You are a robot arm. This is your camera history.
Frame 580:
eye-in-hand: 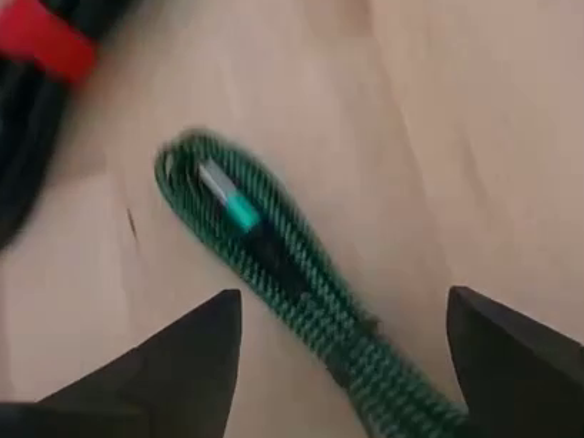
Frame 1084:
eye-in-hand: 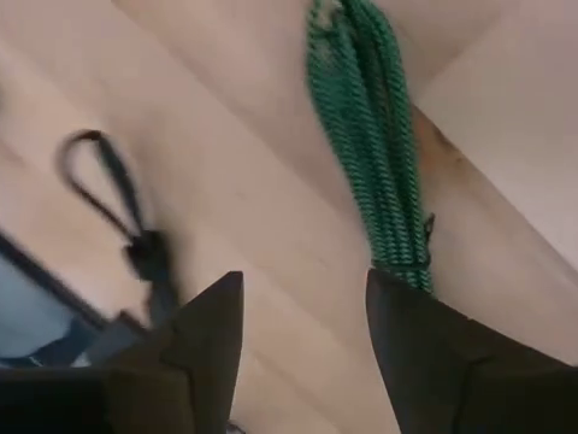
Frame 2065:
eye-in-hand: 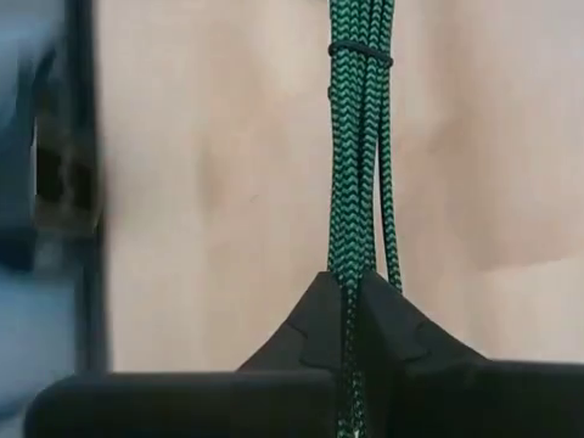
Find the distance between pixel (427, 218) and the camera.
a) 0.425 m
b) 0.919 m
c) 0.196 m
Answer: c
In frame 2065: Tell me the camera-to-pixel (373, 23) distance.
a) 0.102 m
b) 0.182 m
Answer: a
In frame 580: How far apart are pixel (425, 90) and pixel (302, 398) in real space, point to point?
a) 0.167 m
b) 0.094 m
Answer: b
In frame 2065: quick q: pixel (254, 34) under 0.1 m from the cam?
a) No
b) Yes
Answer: a
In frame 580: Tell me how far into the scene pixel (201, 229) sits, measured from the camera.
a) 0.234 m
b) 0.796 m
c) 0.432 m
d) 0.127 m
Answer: d
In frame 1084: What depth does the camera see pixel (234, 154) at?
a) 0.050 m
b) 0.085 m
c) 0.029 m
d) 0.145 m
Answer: d
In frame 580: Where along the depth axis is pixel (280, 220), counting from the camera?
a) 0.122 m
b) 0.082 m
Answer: a
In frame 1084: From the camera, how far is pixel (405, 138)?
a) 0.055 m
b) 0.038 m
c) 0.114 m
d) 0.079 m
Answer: c
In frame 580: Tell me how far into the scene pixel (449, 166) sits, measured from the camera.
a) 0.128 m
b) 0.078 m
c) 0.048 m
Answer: a
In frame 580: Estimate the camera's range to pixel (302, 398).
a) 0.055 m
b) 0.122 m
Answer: b
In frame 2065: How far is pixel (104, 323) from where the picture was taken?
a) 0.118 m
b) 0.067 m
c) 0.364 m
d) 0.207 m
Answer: d
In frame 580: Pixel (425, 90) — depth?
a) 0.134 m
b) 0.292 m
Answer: a
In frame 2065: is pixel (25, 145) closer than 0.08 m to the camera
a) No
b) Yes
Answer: a
